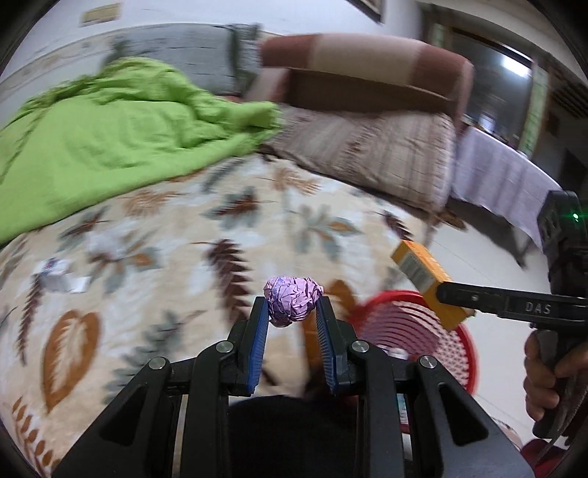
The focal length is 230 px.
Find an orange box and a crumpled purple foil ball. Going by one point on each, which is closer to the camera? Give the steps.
Orange box: at (426, 279), depth ~ 18.0 cm
Crumpled purple foil ball: at (291, 301), depth ~ 11.7 cm
Compare the depths: 11.7 < 18.0
Closer: crumpled purple foil ball
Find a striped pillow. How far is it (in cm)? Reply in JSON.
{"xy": [375, 150], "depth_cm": 55.8}
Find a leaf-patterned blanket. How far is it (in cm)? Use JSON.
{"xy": [154, 257], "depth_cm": 30.8}
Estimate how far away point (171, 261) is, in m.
0.305
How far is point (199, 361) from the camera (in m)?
0.068
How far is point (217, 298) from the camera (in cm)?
26.7
